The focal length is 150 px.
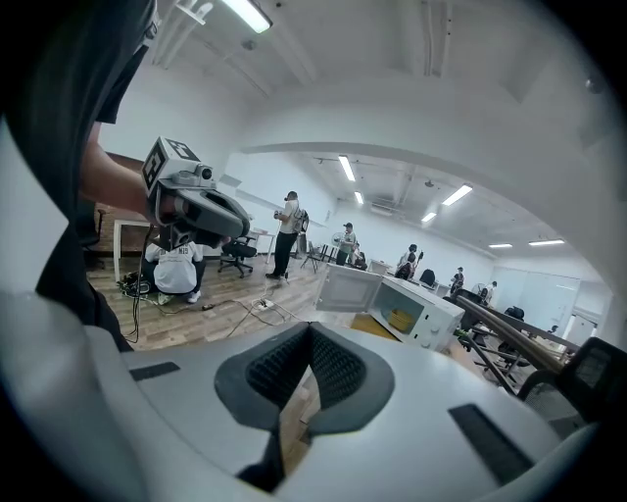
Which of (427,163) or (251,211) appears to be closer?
(427,163)

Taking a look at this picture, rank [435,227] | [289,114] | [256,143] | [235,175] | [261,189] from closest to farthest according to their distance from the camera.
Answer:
1. [289,114]
2. [256,143]
3. [235,175]
4. [261,189]
5. [435,227]

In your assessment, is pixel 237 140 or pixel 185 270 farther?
pixel 237 140

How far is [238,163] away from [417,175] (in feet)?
14.159

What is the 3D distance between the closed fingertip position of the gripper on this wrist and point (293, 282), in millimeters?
2951

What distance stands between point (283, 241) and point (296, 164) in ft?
8.142

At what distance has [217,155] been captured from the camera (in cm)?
199.8

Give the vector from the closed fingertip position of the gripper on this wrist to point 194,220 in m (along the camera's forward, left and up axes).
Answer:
(0.049, 0.142, 0.091)

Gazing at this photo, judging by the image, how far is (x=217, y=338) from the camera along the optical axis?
1091mm

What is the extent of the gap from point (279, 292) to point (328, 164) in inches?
159.16

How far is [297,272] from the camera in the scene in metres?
3.697

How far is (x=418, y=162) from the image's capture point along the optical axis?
1208 millimetres

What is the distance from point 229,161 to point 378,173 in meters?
3.990

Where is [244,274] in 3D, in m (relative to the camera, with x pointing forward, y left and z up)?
(2.600, 1.281, -0.446)

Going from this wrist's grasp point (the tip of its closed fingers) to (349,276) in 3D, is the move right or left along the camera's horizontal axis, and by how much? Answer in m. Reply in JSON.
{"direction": "right", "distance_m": 0.192}

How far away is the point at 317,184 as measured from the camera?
5062 mm

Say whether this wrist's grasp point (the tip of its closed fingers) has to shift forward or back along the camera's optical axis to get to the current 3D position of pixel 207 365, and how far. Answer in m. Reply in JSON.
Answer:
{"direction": "back", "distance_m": 0.061}

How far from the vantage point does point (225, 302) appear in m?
1.641

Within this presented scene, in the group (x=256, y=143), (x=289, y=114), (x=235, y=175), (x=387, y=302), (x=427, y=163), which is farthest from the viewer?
(x=235, y=175)

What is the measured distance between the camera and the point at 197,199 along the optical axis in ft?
0.503

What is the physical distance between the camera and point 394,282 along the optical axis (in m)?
0.725

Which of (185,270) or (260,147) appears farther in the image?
(260,147)

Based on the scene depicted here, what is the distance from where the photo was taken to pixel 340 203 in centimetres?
676.2

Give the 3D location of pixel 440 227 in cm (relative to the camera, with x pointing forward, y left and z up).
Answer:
(499.5, -529.1, 92.4)

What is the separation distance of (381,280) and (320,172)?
16.193 feet

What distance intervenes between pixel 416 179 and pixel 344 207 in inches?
138.62

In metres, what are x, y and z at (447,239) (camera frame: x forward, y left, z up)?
(4.898, -5.581, 0.435)
